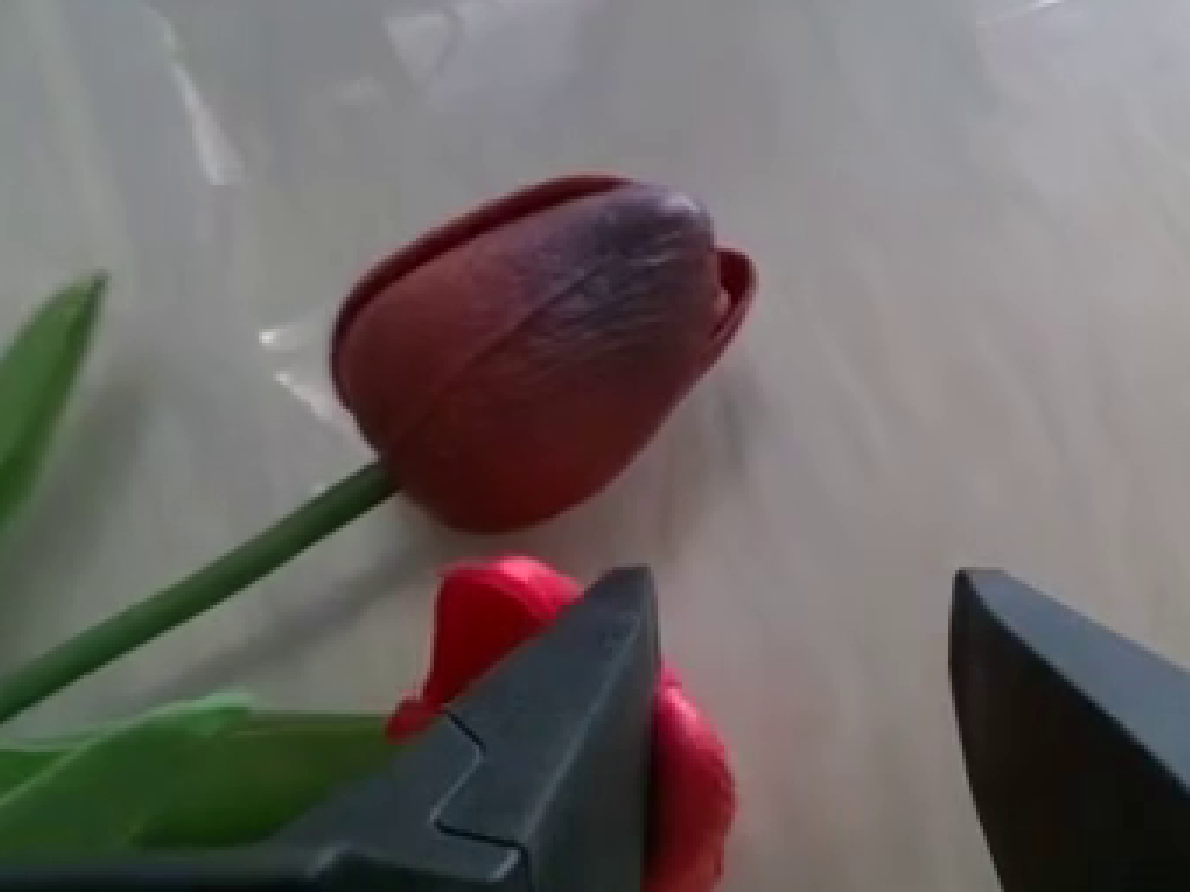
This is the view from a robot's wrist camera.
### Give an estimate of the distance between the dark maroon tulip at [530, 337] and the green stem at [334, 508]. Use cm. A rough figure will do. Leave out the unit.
3

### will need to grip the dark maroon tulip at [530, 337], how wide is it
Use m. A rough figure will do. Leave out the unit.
0.04

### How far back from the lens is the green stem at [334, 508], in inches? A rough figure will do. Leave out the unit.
5

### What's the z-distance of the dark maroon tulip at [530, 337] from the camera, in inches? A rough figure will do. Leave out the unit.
4

